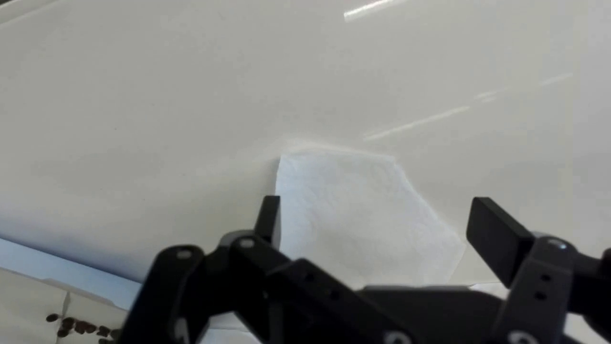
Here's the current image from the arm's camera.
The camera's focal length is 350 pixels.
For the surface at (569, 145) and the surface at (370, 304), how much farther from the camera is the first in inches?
7.5 inches.
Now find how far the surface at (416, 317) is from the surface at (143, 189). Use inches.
9.5 inches.
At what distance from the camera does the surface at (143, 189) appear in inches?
10.6 inches.
